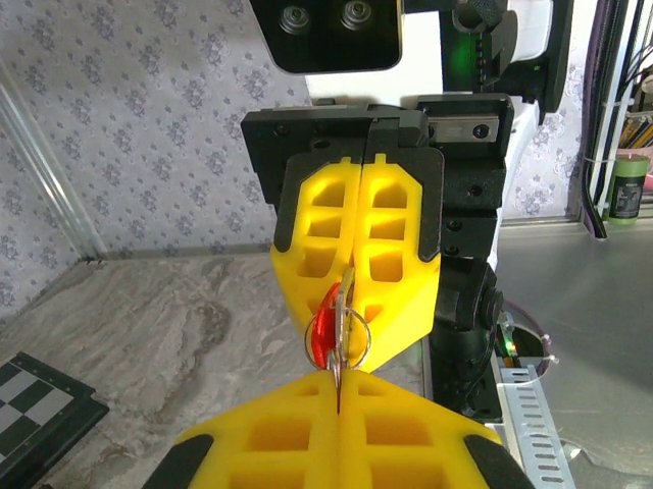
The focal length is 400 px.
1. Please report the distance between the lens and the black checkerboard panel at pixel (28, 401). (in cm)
48.9 cm
